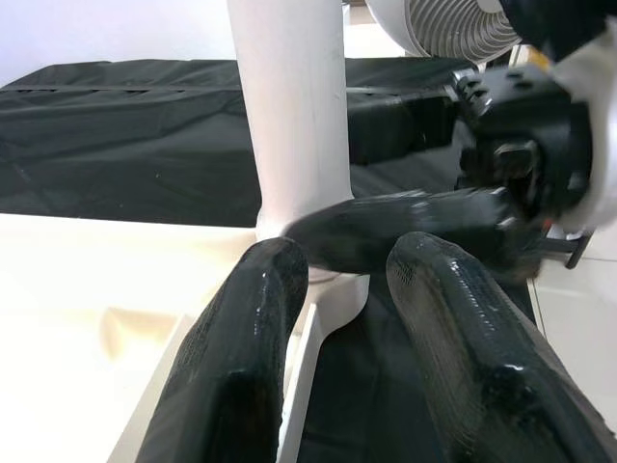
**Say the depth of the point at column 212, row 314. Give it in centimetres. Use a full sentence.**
From the viewpoint of this photo, the point at column 212, row 314 is 6.7 cm away.

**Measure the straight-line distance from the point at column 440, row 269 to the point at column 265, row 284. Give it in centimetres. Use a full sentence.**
The point at column 265, row 284 lies at a distance from the point at column 440, row 269 of about 3.3 cm.

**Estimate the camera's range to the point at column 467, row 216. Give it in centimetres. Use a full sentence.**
Measured from the camera, the point at column 467, row 216 is 11.6 cm away.

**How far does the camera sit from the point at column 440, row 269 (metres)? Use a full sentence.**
Measured from the camera, the point at column 440, row 269 is 0.074 m away.

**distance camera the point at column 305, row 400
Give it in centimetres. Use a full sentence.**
The distance between the lens and the point at column 305, row 400 is 15.2 cm.

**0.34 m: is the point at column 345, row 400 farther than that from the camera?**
no

